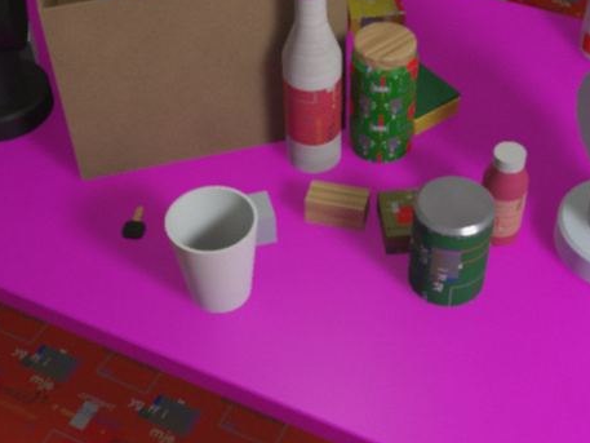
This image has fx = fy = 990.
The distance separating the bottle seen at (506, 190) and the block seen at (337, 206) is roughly 17 centimeters.
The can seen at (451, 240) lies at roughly 87 centimeters from the camera.
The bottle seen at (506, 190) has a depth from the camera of 94 centimeters.
